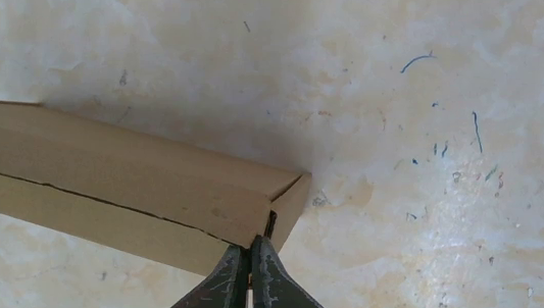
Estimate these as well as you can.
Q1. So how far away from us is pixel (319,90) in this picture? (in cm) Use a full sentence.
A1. The range from the camera to pixel (319,90) is 27.7 centimetres.

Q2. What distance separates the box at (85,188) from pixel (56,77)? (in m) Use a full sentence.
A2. Measured in 3D, the distance from the box at (85,188) to pixel (56,77) is 0.180 metres.

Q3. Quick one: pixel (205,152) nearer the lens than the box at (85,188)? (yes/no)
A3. No.

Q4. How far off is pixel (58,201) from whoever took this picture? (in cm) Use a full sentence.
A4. Pixel (58,201) sits 16.8 centimetres from the camera.

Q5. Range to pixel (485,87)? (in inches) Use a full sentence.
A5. The distance from the camera to pixel (485,87) is 10.2 inches.

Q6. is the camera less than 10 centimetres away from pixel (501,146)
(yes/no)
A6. No.

